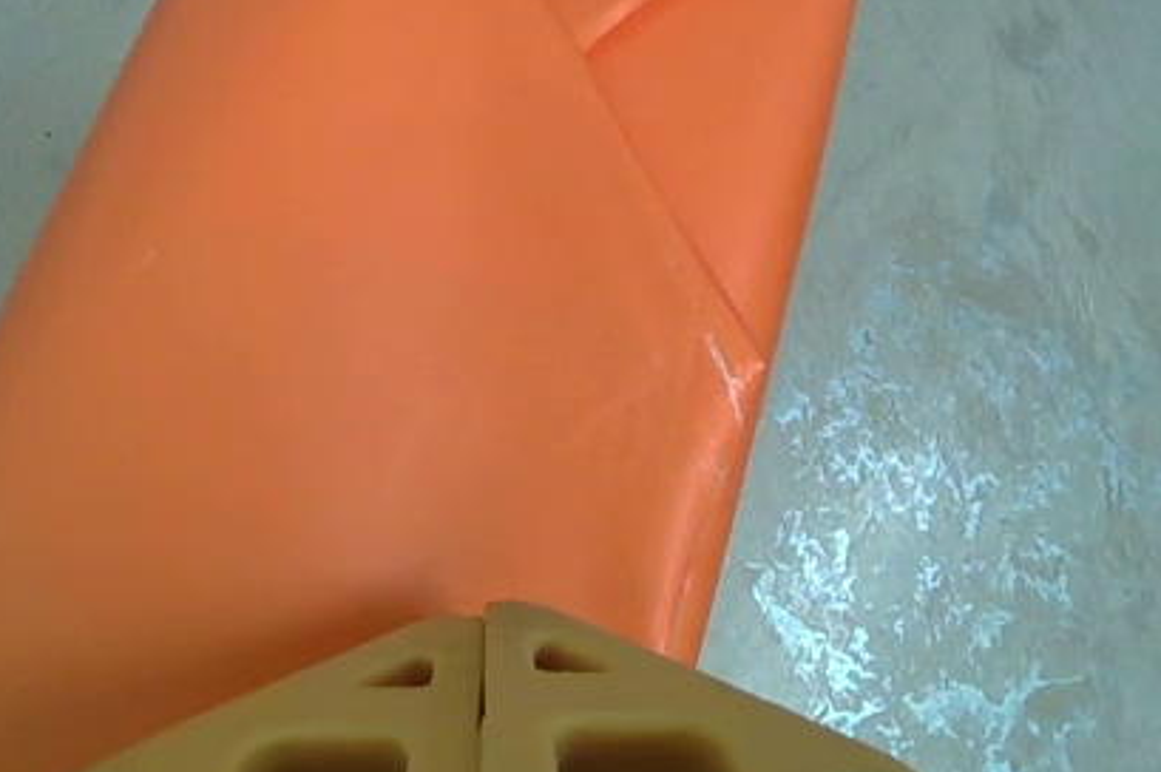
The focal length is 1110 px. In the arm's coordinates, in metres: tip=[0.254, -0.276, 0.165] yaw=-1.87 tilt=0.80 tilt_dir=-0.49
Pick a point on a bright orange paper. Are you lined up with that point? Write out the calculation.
Bright orange paper: at (384, 333)
Spot straight below the gripper: (340, 637)
Gap right in the picture ≈ -0.010 m, after correcting for the viewing angle (in raw pixels, the point is right of the landing spot)
Gap up in the picture ≈ 0.027 m
Picture right, in the arm's axes = (cos(yaw), sin(yaw)) = (cos(-1.87), sin(-1.87)) = (-0.295, -0.956)
Picture up, in the arm's axes = (-sin(yaw), cos(yaw)) = (0.956, -0.295)
Move = gap right × picture right + gap up × picture up = -0.010 × (-0.295, -0.956) + 0.027 × (0.956, -0.295) = (0.029, 0.002) m
New position = tip + move = (0.254, -0.276) + (0.029, 0.002) = (0.283, -0.274) m
Length of the move = √(0.029² + 0.002²) = 0.029 m
Lined up (within 0.02 m)? 0.029 ≥ 0.02, so no
